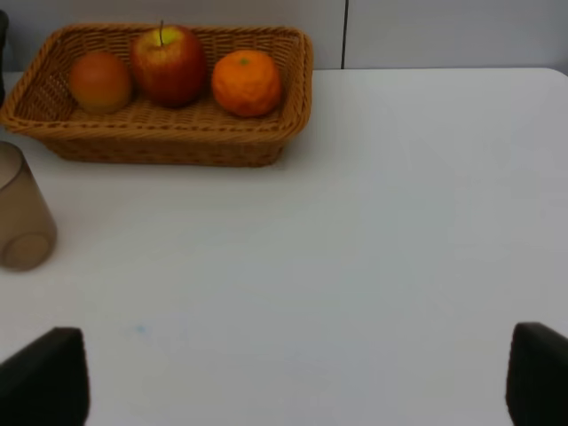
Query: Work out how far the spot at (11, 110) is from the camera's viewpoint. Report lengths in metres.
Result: It's roughly 0.521 metres from the lens.
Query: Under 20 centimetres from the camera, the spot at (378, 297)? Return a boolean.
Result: false
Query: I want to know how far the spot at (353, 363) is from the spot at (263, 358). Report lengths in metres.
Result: Looks like 0.070 metres.
